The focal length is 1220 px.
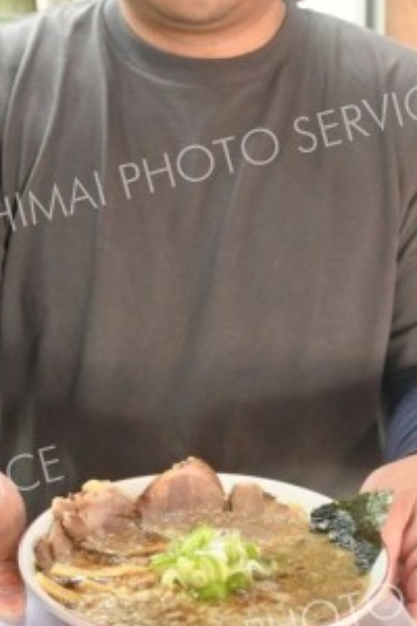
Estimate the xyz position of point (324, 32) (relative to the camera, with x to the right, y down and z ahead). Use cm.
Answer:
(13, -32, 136)

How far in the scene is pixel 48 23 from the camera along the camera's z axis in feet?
4.46

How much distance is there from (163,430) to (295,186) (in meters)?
0.29

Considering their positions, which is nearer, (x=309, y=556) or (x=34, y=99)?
(x=309, y=556)

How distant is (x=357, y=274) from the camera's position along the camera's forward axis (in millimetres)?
1252

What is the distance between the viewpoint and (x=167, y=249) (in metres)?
1.25

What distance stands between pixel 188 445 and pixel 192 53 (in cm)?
42

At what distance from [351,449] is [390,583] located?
11.3 inches

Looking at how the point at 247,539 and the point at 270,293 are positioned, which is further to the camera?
the point at 270,293

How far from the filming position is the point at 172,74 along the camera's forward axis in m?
1.29

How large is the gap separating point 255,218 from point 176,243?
3.4 inches

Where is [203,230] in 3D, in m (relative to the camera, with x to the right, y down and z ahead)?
(-0.01, -0.09, 1.27)

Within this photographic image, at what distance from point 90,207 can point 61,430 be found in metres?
0.24

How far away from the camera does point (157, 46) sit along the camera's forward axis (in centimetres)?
130

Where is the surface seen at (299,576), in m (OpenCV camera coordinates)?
(0.07, 0.21, 1.01)

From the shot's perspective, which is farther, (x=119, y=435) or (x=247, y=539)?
(x=119, y=435)

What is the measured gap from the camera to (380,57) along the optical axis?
134 cm

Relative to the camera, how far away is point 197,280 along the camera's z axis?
4.12 feet

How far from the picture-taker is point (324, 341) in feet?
4.13

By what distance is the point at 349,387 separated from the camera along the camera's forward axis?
4.20 ft

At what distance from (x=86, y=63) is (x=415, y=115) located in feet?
1.19
